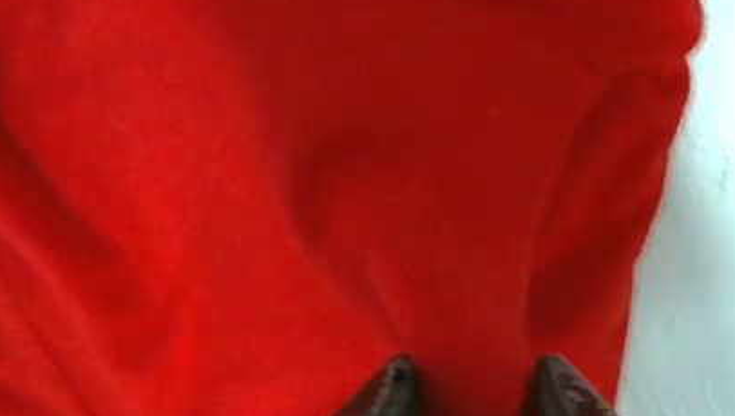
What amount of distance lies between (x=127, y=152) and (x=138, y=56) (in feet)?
0.079

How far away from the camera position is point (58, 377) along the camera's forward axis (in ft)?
0.736

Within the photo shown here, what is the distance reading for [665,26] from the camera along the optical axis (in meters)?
0.169

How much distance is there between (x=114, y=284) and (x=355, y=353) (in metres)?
0.065

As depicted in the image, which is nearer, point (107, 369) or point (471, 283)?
point (471, 283)

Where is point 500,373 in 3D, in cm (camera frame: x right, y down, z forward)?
(2.9, 3.6, 16.7)

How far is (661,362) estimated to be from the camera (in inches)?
8.66

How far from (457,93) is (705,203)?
74 millimetres

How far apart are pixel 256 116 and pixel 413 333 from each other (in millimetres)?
62

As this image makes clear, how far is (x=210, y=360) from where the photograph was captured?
8.44 inches

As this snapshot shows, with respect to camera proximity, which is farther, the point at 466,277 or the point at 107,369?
the point at 107,369

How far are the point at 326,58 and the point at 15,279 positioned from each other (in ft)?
0.337

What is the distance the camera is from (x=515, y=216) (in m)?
0.177

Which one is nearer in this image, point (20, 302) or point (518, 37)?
point (518, 37)

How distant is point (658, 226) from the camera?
20.1cm

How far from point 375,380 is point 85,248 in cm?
11.6

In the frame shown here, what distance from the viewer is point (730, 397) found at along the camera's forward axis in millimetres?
221

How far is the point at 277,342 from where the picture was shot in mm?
208

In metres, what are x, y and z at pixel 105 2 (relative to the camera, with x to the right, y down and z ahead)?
(-0.057, -0.045, 0.186)

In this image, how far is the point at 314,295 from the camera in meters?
0.201

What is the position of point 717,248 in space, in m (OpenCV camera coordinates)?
(0.095, 0.011, 0.201)
